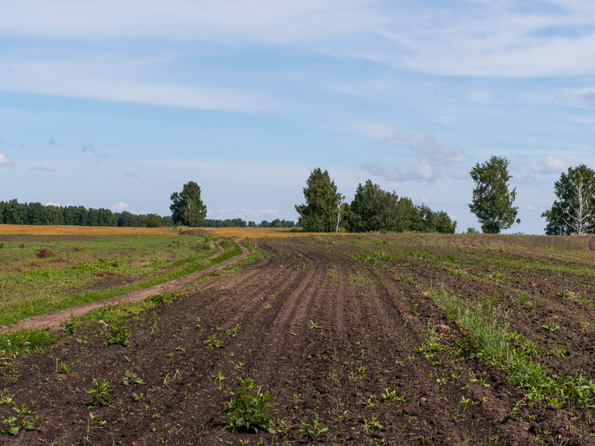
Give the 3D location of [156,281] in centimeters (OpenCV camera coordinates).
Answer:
(-668, 276, 2543)

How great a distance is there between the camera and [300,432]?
26.1ft

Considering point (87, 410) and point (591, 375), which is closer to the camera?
point (87, 410)

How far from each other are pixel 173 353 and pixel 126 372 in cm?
176

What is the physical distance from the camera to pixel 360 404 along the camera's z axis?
362 inches

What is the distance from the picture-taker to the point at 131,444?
7.08 meters

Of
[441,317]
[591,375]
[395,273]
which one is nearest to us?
[591,375]

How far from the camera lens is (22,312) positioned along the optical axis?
1580 cm

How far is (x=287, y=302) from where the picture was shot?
19.9 metres

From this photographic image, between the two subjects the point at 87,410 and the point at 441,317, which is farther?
the point at 441,317

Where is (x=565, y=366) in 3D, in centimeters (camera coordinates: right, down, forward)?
(527, 288, 1161)

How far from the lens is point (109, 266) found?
32.1m

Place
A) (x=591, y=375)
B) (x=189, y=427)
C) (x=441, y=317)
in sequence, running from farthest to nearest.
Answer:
(x=441, y=317) → (x=591, y=375) → (x=189, y=427)

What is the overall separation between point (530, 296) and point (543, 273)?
10788mm

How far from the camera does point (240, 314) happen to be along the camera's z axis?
17.0 metres

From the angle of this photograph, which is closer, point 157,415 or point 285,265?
point 157,415

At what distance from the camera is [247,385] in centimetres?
878

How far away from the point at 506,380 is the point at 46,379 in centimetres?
859

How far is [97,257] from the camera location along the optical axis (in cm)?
3896

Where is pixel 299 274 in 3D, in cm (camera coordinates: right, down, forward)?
(4, 283, 3018)

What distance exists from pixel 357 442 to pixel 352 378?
9.33ft

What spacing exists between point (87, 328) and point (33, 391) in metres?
5.59

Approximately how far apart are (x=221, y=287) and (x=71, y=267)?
11681 millimetres
